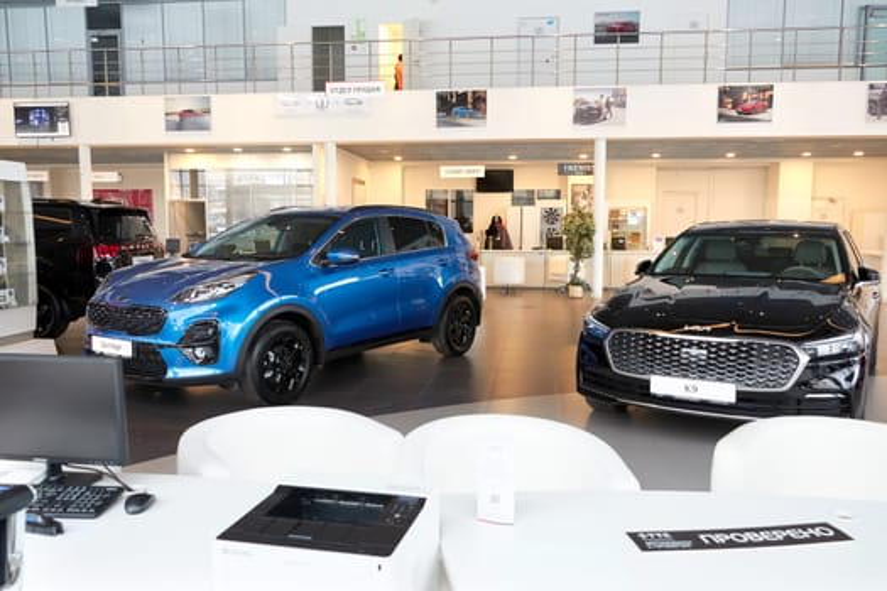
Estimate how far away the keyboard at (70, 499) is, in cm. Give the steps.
Endpoints: (34, 500), (115, 502)
Physical span: about 19.8 cm
Apparent span = sqrt((115 - 34)^2 + (502 - 500)^2) = 81 px
Focal length: about 700 px
Depth = focal length * physical span / apparent span = 700 * 19.8 / 81 = 171.1 cm
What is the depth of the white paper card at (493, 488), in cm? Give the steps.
Endpoints: (495, 442), (495, 523)
Physical span: about 17.8 cm
Apparent span = 523 - 442 = 81 px
Depth = focal length * physical span / apparent span = 700 * 17.8 / 81 = 153.8 cm
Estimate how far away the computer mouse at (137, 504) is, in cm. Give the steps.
Endpoints: (123, 502), (154, 502)
Physical span: about 7.4 cm
Apparent span = 154 - 123 = 31 px
Depth = focal length * physical span / apparent span = 700 * 7.4 / 31 = 167.1 cm
